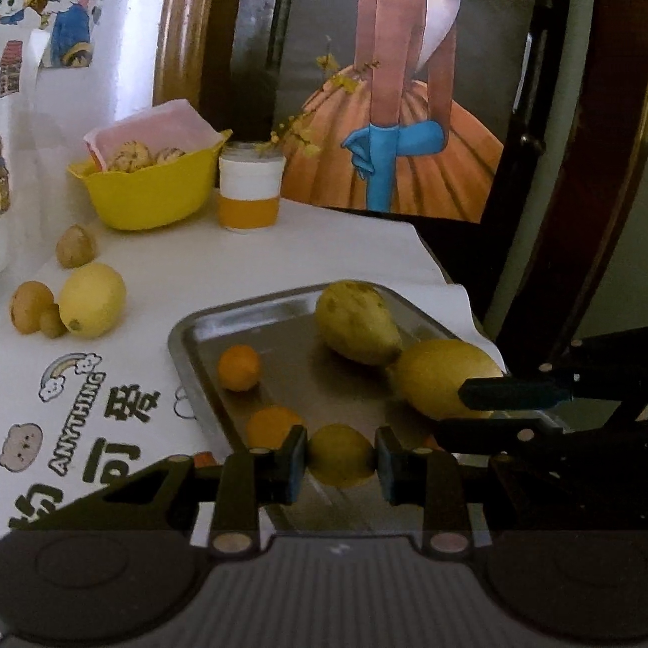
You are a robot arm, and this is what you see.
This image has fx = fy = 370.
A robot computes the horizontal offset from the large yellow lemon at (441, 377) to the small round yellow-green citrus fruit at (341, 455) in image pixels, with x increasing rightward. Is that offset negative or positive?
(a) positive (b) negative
(b) negative

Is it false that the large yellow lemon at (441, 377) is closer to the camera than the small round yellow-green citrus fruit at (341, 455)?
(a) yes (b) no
(a) yes

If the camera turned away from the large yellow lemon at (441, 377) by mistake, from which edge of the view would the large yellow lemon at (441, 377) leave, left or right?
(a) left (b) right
(b) right

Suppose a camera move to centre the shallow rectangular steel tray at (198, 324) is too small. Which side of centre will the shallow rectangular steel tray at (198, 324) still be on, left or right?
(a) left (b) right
(a) left

